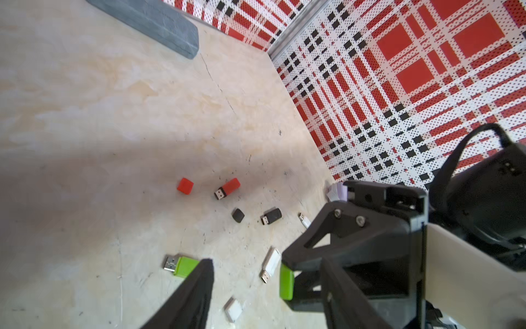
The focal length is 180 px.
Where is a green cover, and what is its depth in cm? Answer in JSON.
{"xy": [285, 281], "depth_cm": 11.3}
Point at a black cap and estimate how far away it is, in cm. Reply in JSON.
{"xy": [237, 215], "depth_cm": 29.4}
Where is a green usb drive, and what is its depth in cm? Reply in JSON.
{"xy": [182, 264], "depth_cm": 21.0}
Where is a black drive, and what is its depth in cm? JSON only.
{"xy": [272, 216], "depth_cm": 34.7}
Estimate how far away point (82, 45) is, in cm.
23.5
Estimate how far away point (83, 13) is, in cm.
25.2
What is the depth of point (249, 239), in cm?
29.9
